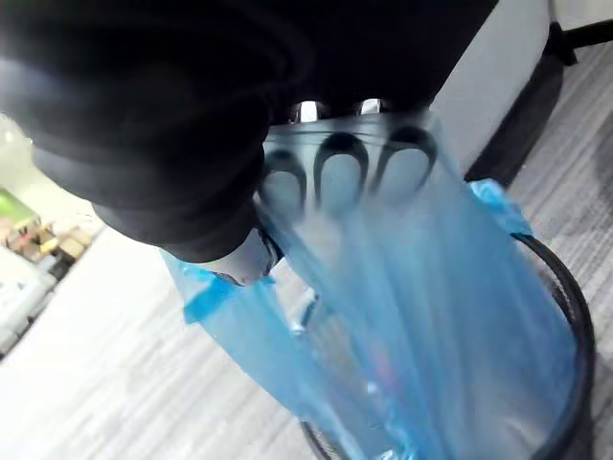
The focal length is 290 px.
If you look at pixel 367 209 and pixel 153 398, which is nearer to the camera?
pixel 367 209

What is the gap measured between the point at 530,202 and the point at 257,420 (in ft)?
2.20

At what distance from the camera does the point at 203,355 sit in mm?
870

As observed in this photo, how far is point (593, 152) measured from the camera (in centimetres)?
52.0

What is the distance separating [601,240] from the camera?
1.371 ft

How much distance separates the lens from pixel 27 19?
0.111 ft

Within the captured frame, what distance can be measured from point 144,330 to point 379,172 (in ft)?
4.81

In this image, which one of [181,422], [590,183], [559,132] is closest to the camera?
[590,183]

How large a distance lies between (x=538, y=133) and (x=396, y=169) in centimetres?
74.5

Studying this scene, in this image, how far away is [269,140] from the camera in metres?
0.08

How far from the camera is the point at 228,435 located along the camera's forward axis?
60.2 centimetres

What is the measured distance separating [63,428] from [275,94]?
1.59 m

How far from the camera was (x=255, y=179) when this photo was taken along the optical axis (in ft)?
0.21

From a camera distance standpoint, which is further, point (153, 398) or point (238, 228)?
point (153, 398)

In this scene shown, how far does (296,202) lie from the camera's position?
0.09 metres

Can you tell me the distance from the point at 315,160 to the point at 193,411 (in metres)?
0.83

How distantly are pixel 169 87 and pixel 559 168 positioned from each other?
72.5 centimetres

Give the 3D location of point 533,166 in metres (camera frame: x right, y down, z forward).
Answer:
(0.473, -0.144, 0.581)

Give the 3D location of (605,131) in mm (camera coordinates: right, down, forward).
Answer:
(579, -199, 531)

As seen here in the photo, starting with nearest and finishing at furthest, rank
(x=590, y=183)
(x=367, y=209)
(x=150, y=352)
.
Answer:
(x=367, y=209) < (x=590, y=183) < (x=150, y=352)

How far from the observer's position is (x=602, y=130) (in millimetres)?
536

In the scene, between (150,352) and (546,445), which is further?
(150,352)

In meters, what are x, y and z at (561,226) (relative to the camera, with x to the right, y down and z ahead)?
(0.430, -0.019, 0.468)
